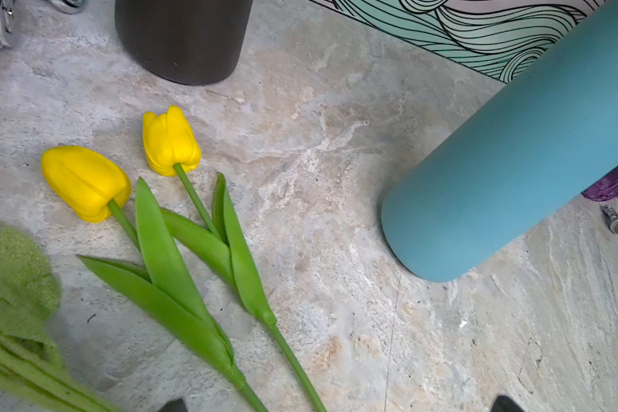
**If you number the objects in this photo along a horizontal line so that the blue vase gets a smaller number than the long green leaf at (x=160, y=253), do you start counting from the left or right?**
right

**A person stands opposite the camera, facing it. Is 'reach left from the blue vase' the right advice for getting the long green leaf?**
no

